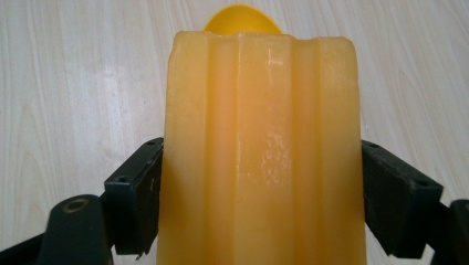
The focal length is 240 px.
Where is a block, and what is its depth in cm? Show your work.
Position in the image: (266, 144)
Edge pixels: (164, 146), (361, 146)
Span in pixels = 361 − 164 = 197 px
True span ≈ 6.8 cm
Depth = focal length × true span / span in pixels = 240 × 6.8 / 197 = 8.3 cm
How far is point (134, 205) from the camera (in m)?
0.07
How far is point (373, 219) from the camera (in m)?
0.08
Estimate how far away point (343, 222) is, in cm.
7.8
